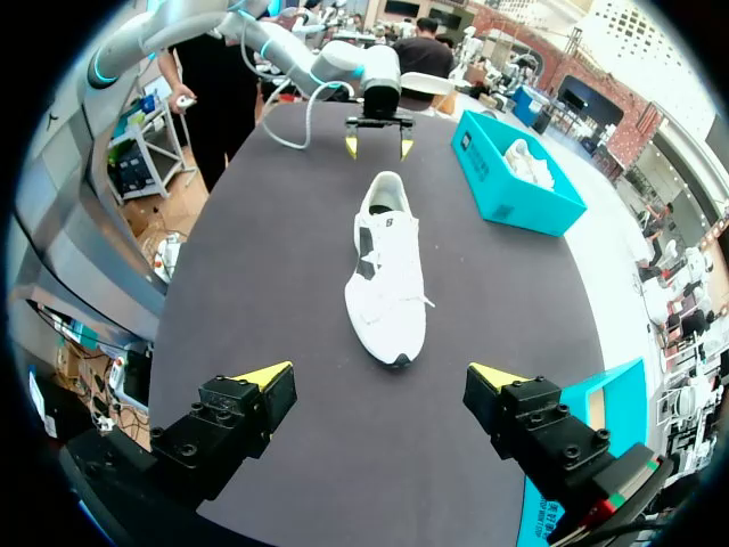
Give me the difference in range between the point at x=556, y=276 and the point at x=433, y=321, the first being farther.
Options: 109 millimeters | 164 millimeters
109 millimeters
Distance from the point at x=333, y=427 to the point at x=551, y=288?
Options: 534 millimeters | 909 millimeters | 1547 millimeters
534 millimeters
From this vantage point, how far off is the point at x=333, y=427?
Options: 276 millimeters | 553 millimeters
276 millimeters
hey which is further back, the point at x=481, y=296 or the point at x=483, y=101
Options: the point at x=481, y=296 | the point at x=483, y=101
the point at x=483, y=101
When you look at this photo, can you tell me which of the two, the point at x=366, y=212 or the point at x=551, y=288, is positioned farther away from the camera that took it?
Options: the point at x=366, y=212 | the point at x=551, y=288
the point at x=551, y=288
